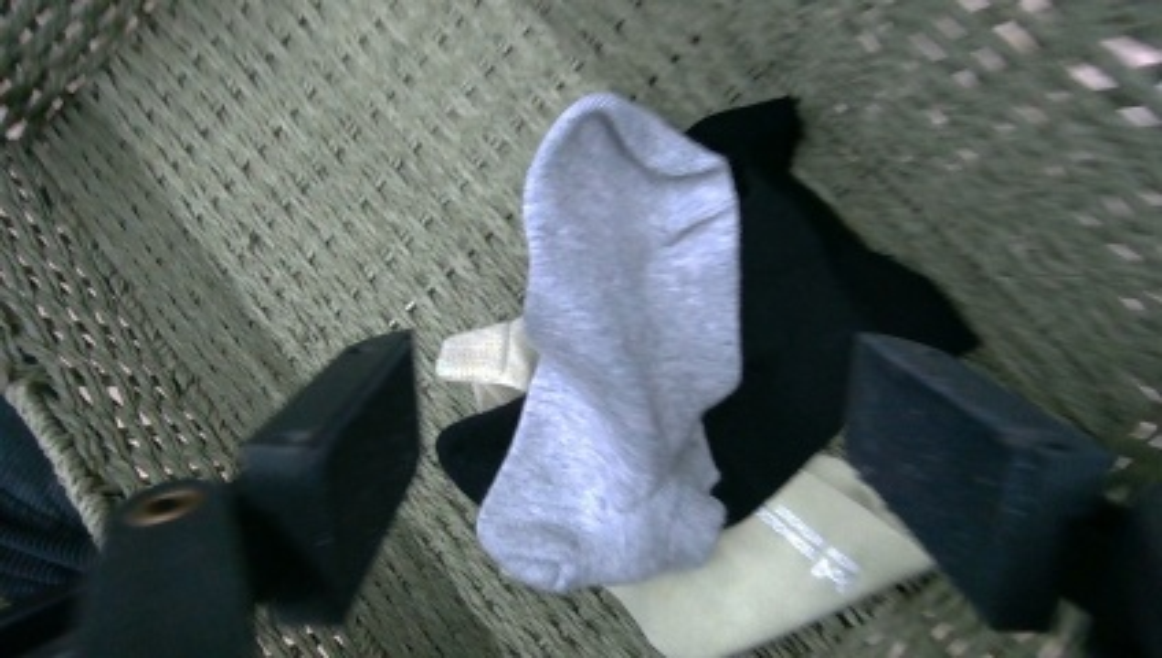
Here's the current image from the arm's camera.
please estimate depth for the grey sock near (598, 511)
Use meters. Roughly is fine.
0.16
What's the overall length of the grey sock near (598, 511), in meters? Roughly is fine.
0.12
